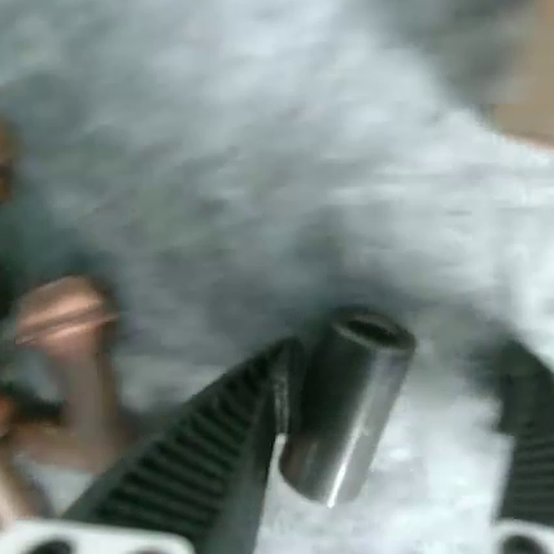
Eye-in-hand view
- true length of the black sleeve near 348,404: 4 cm
